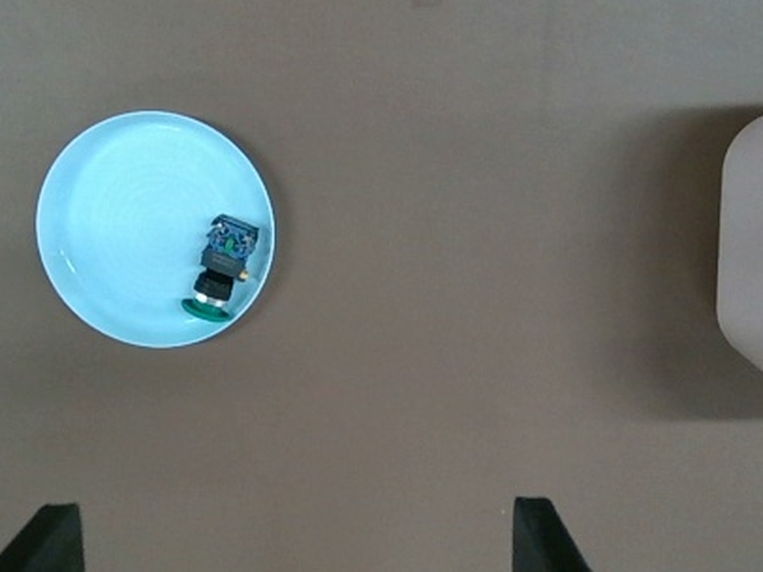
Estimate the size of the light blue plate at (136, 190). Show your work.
True size ≈ 18.2 cm
Edges: (70, 143), (239, 312)
Apparent size = √((239 − 70)² + (312 − 143)²) = 239 px
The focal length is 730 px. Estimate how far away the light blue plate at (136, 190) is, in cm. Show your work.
Depth = focal length × true size ÷ apparent size = 730 × 18.2 ÷ 239 = 55.6 cm
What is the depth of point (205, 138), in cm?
55.7
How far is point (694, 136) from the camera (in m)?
0.559
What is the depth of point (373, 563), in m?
0.620
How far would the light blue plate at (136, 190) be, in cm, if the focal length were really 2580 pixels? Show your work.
Depth = focal length × true size ÷ apparent size = 2580 × 18.2 ÷ 239 = 196.5 cm
